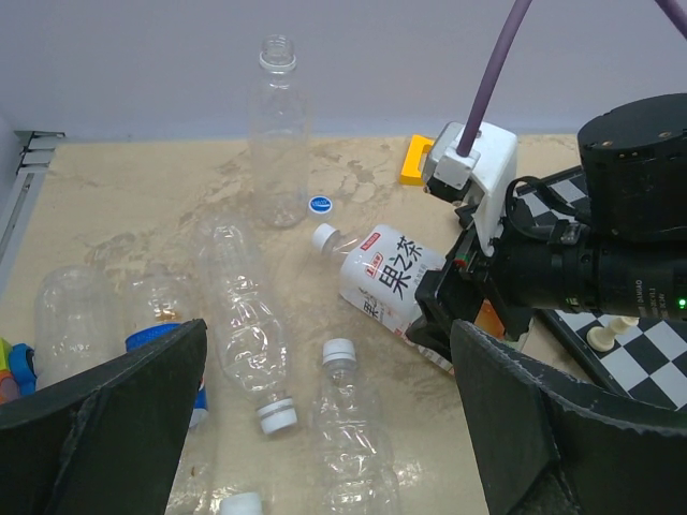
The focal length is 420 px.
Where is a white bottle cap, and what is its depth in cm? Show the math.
Position in the image: (277, 415)
Edges: (261, 422), (294, 409)
Span in the image = sqrt((294 - 261)**2 + (422 - 409)**2) = 35 px
Physical span ~ 2.9 cm
Distance from the camera = focal length * physical span / span in the image = 420 * 2.9 / 35 = 34.8 cm
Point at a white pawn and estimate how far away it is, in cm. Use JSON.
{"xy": [599, 337], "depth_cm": 41.8}
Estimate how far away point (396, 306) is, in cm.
37.7
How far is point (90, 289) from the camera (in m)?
0.380
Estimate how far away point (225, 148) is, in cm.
57.7
